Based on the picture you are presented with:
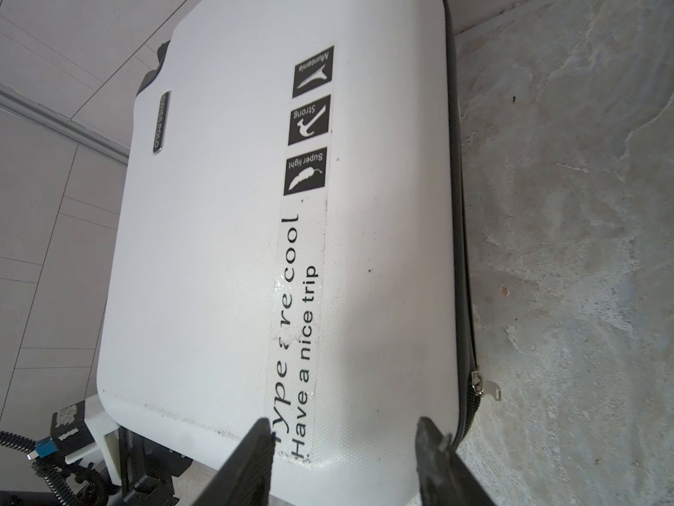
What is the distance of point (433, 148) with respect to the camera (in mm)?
150

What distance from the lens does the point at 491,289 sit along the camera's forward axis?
0.287m

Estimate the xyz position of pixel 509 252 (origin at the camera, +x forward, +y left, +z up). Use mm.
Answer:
(287, -175, -1)

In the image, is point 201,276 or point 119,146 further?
point 119,146

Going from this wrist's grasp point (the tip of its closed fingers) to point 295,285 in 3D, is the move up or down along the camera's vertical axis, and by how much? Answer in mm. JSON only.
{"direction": "up", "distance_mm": 41}

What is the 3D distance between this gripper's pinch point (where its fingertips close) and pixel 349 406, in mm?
28

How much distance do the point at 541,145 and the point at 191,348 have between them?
36.3 centimetres

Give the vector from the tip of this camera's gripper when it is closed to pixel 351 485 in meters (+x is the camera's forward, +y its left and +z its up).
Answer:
(0.022, -0.007, -0.035)

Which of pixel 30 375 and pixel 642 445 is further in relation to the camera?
pixel 30 375

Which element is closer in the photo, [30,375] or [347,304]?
[347,304]

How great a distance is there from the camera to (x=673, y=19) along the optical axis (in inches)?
10.56

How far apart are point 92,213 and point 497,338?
89.5 centimetres

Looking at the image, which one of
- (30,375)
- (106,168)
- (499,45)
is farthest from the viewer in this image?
(106,168)

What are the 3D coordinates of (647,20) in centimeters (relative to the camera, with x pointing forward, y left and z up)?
(27.8, -28.7, 20.0)

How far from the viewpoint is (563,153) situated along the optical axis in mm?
285

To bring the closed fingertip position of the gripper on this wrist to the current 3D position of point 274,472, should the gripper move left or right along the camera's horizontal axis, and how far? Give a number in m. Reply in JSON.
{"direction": "left", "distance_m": 0.029}

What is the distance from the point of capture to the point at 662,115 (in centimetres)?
25.3

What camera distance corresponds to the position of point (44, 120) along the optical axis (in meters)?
0.635

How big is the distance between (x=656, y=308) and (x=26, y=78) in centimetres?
97.4

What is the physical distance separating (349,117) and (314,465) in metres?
0.153

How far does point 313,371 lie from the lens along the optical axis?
12.6 centimetres

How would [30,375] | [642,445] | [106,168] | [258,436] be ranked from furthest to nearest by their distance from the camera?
[106,168] → [30,375] → [642,445] → [258,436]

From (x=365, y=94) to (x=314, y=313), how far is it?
105 millimetres

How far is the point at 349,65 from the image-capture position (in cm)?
15.4

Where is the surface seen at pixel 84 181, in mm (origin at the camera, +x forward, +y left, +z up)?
(699, 612, 161)

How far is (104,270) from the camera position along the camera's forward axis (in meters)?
0.715

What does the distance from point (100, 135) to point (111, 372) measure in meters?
0.713
